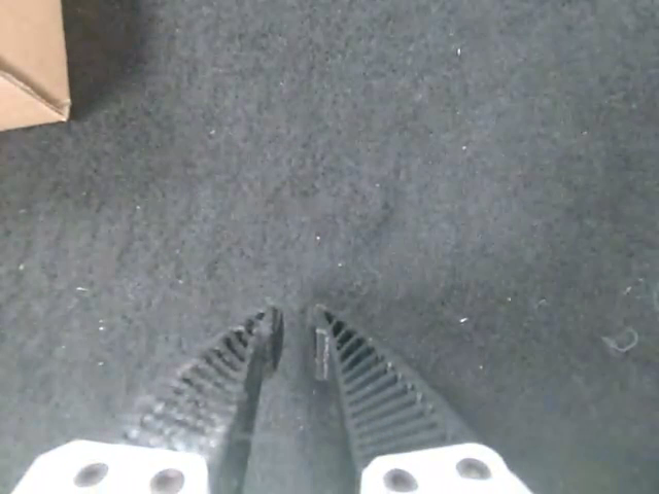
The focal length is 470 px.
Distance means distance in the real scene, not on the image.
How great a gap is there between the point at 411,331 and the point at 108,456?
90mm

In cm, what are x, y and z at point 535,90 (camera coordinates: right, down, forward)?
(6.7, -4.8, 14.9)

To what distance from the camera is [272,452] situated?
13.8cm

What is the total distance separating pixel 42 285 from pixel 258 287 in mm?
67

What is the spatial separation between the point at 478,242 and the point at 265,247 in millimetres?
66

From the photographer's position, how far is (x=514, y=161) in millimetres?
147

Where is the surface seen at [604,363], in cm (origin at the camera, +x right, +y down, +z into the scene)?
(8.3, 3.6, 13.8)

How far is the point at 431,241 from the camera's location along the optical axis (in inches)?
5.72

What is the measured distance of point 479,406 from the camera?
138 mm

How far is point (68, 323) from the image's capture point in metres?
0.144

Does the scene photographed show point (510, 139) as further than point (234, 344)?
Yes

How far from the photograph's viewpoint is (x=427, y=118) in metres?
0.150

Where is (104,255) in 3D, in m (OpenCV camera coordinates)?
(-0.069, 0.005, 0.147)

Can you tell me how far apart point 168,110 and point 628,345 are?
0.160 meters

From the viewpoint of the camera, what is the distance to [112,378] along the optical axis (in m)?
0.141

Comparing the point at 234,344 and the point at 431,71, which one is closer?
the point at 234,344

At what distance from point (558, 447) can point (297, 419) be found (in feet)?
0.249

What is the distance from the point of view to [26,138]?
155mm

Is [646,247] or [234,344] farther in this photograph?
[646,247]

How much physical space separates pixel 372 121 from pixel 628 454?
0.125 metres

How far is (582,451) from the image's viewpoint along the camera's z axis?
13.5 centimetres
